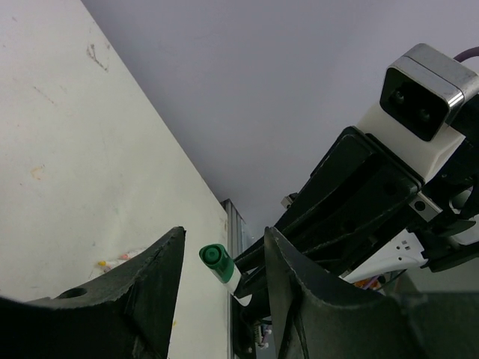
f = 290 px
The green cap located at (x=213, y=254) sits 14 millimetres from the gripper's fingertips.
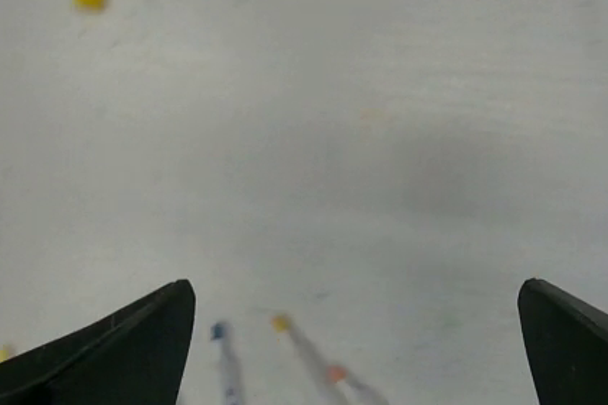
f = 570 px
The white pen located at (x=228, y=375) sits 163 millimetres from the gripper's fingertips.
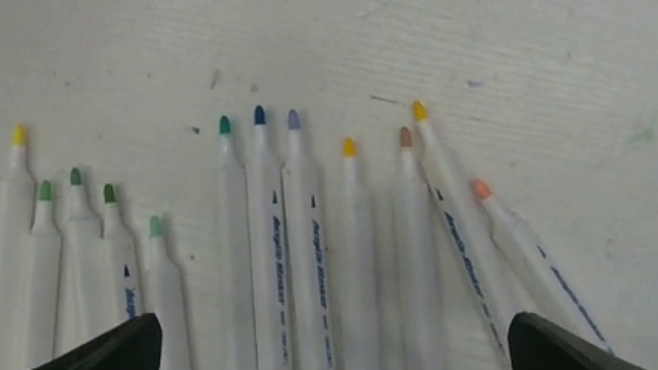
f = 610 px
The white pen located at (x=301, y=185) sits 83 millimetres from the gripper's fingertips.
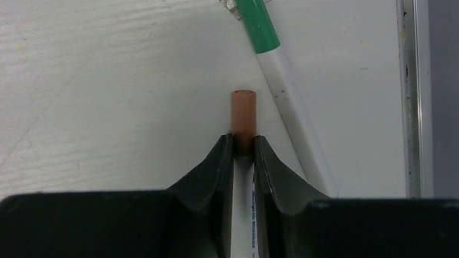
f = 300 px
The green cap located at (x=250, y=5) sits 58 millimetres from the gripper's fingertips.
